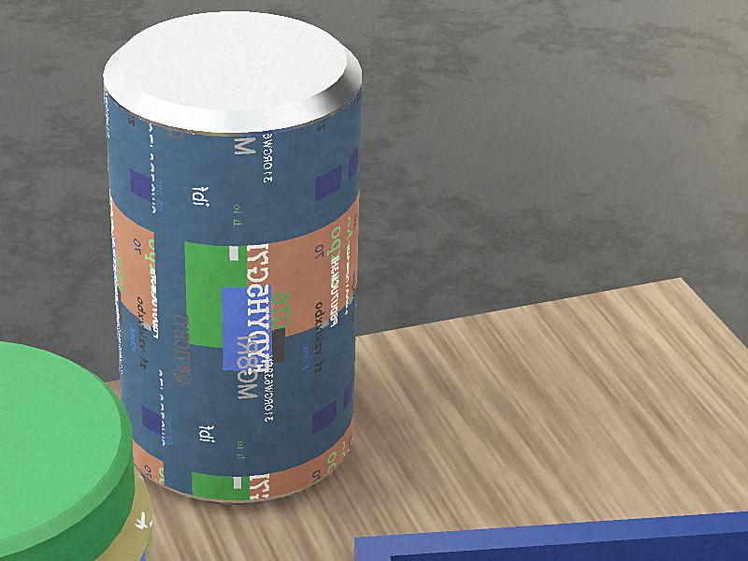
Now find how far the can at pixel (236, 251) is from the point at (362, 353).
12.1 cm
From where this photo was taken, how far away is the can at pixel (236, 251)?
46.9 cm
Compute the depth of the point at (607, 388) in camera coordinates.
56.9 cm
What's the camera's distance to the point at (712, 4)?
82.0 cm
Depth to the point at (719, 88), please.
74.9 cm
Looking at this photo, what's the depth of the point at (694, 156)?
70.0 cm
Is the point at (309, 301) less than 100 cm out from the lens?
Yep
